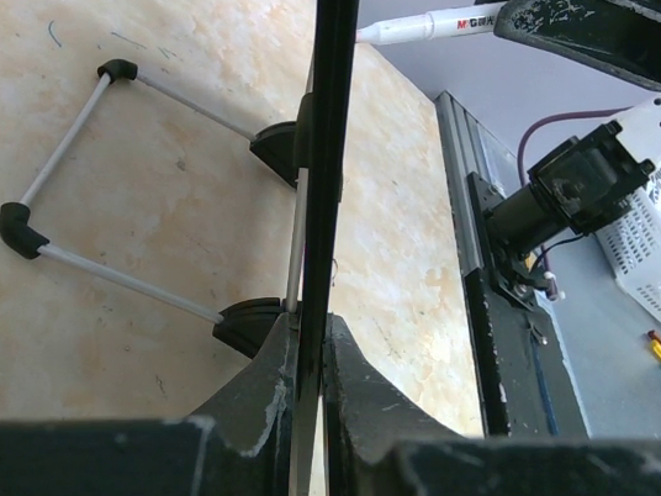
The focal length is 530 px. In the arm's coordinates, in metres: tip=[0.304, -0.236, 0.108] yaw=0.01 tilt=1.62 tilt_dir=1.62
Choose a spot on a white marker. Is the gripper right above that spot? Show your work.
White marker: pixel (466, 20)
Spot straight below the gripper: (159, 451)
Gap right in the picture ~ 0.024 m
Gap up in the picture ~ 0.112 m
Picture right, in the arm's axes = (cos(yaw), sin(yaw)) = (cos(0.01), sin(0.01)) = (1.000, 0.010)
Picture up, in the arm's axes = (-sin(yaw), cos(yaw)) = (-0.010, 1.000)
Move = gap right * picture right + gap up * picture up = 0.024 * (1.000, 0.010) + 0.112 * (-0.010, 1.000) = (0.023, 0.112) m
Goal = tip + move = (0.304, -0.236) + (0.023, 0.112) = (0.327, -0.124) m
Length of the move = sqrt(0.023**2 + 0.112**2) = 0.114 m
Lined up (within 0.02 m)? 0.114 >= 0.02, so no
